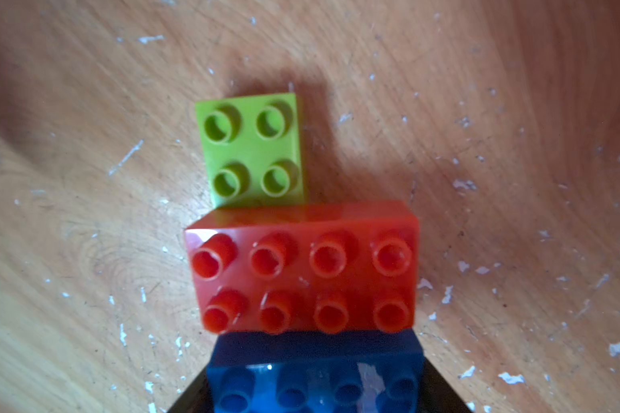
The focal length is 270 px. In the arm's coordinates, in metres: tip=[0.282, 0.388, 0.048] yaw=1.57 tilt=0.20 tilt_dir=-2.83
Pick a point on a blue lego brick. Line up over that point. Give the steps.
Blue lego brick: pixel (300, 387)
Going straight down, the gripper lands at: (326, 317)
Error right in the image ≈ -0.005 m
Error up in the image ≈ 0.012 m (measured parallel to the ground, though from here the point appears below the landing spot)
Image right, in the arm's axes = (cos(yaw), sin(yaw)) = (cos(1.57), sin(1.57)) = (0.001, 1.000)
Image up, in the arm's axes = (-sin(yaw), cos(yaw)) = (-1.000, 0.001)
Move = error right × image right + error up × image up = -0.005 × (0.001, 1.000) + 0.012 × (-1.000, 0.001) = (-0.012, -0.005) m
Goal = tip + move = (0.282, 0.388) + (-0.012, -0.005) = (0.270, 0.383) m
Distance to move = √((-0.012)² + (-0.005)²) = 0.013 m
Already lined up (within 0.02 m)? 0.013 < 0.02, so yes
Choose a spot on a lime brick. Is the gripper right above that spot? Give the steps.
Lime brick: pixel (249, 128)
Going straight down, the gripper lands at: (326, 317)
Error right in the image ≈ -0.023 m
Error up in the image ≈ 0.077 m
Image right, in the arm's axes = (cos(yaw), sin(yaw)) = (cos(1.57), sin(1.57)) = (0.001, 1.000)
Image up, in the arm's axes = (-sin(yaw), cos(yaw)) = (-1.000, 0.001)
Move = error right × image right + error up × image up = -0.023 × (0.001, 1.000) + 0.077 × (-1.000, 0.001) = (-0.077, -0.023) m
Goal = tip + move = (0.282, 0.388) + (-0.077, -0.023) = (0.205, 0.365) m
Distance to move = √((-0.077)² + (-0.023)²) = 0.080 m
Lined up (within 0.02 m)? 0.080 ≥ 0.02, so no
